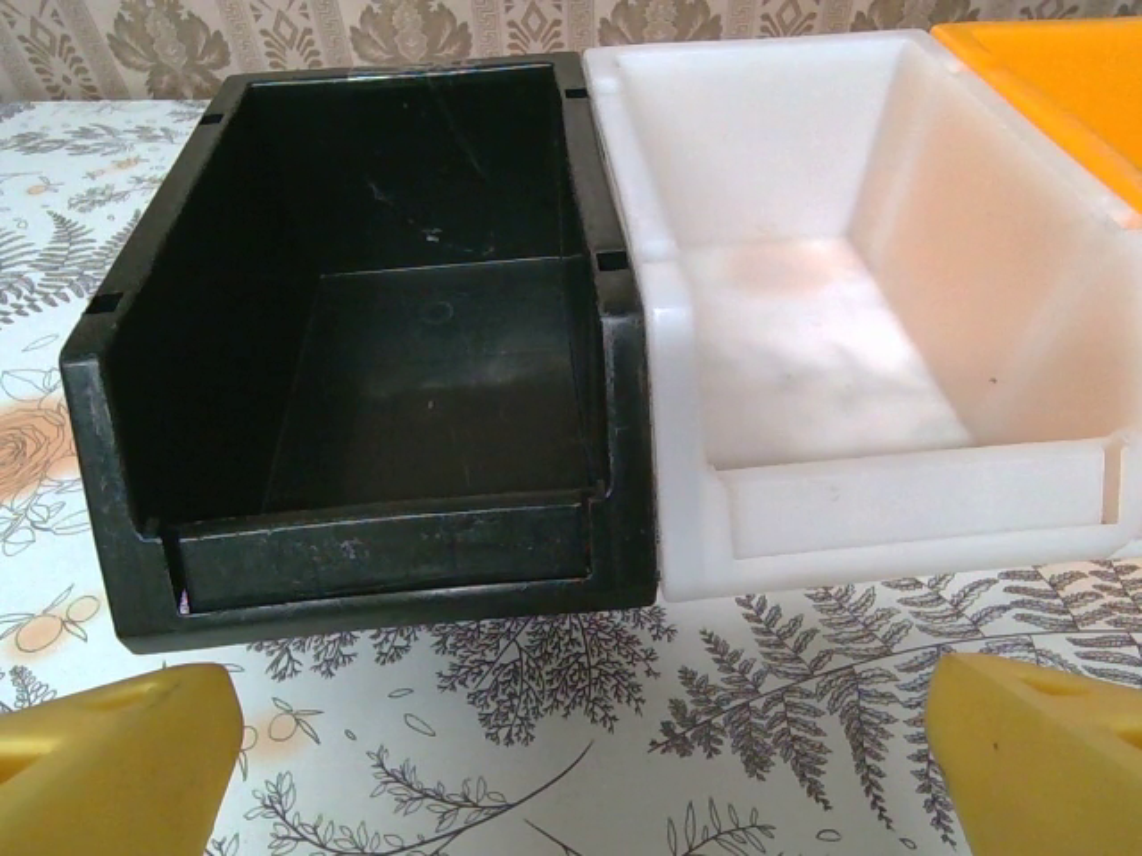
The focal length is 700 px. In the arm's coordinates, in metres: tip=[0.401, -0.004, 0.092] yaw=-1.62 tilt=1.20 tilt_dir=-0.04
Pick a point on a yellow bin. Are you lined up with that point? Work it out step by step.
Yellow bin: pixel (1067, 75)
Where the gripper would land, going straight down: (595, 839)
Error right in the image ≈ 0.174 m
Error up in the image ≈ 0.216 m
Image right, in the arm's axes = (cos(yaw), sin(yaw)) = (cos(-1.62), sin(-1.62)) = (-0.049, -0.999)
Image up, in the arm's axes = (-sin(yaw), cos(yaw)) = (0.999, -0.049)
Move = error right × image right + error up × image up = 0.174 × (-0.049, -0.999) + 0.216 × (0.999, -0.049) = (0.207, -0.184) m
Target = tip + move = (0.401, -0.004) + (0.207, -0.184) = (0.608, -0.188) m
Length of the move = √(0.207² + (-0.184)²) = 0.277 m
Lined up (within 0.02 m)? 0.277 ≥ 0.02, so no
